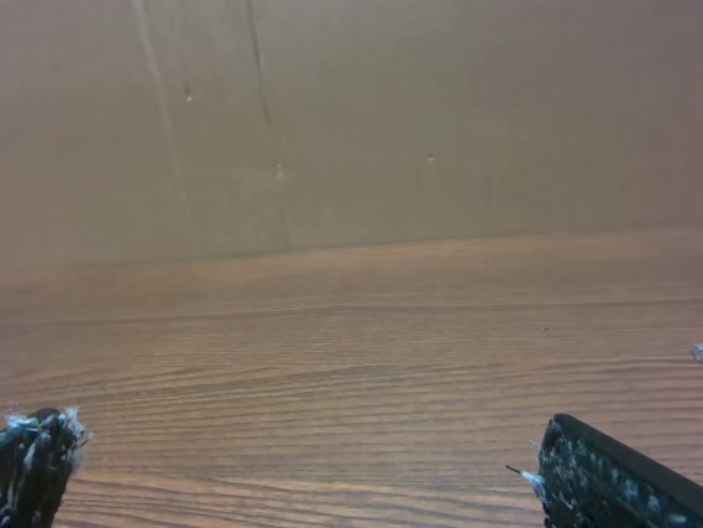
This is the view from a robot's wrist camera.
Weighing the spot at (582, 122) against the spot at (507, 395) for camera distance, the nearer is the spot at (507, 395).
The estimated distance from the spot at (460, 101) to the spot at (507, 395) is 34.9 cm.
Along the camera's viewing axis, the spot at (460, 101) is 56.4 cm out.
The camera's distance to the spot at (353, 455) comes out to 32.7 cm.
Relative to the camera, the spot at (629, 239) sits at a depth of 57.4 cm.
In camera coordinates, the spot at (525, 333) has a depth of 43.1 cm.
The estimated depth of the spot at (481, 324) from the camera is 45.2 cm.
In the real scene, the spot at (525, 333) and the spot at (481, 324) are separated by 3.9 cm, point to point.
